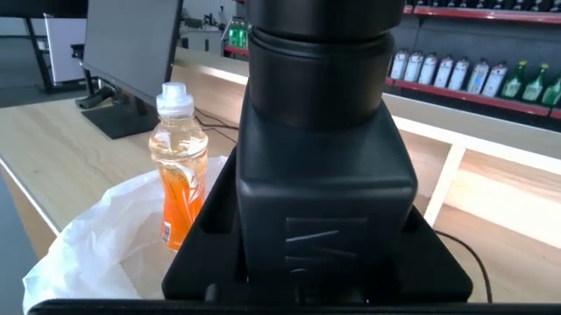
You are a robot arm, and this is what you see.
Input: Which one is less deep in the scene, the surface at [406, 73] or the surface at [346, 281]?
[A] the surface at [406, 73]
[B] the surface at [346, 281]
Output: B
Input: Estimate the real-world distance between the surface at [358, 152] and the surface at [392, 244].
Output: 1.0 inches
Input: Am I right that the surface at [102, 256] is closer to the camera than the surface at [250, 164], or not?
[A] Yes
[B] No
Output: B
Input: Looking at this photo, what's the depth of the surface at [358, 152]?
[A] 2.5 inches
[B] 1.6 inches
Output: A
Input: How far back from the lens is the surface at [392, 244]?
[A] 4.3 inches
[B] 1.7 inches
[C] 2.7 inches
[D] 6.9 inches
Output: C
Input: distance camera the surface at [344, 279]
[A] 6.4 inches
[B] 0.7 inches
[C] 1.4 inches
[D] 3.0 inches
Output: D
